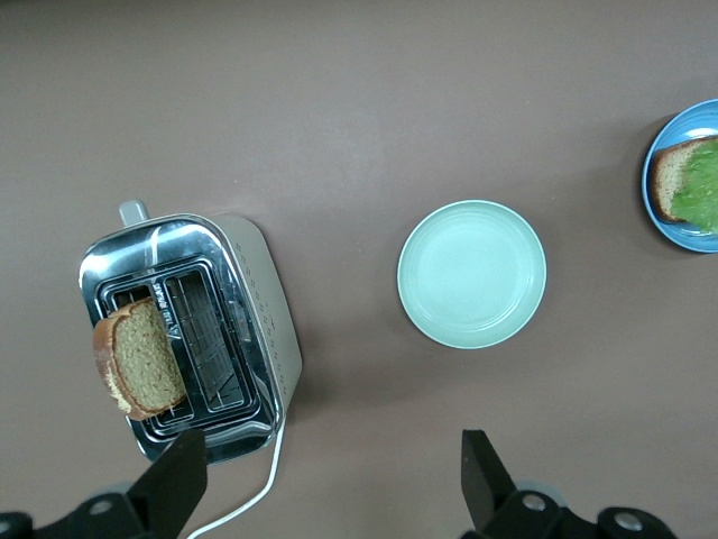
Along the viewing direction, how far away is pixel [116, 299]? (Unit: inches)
about 16.2 inches
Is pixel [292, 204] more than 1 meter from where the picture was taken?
nope
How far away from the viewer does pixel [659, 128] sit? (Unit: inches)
about 22.6 inches
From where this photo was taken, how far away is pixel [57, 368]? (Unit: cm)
about 60.3 centimeters
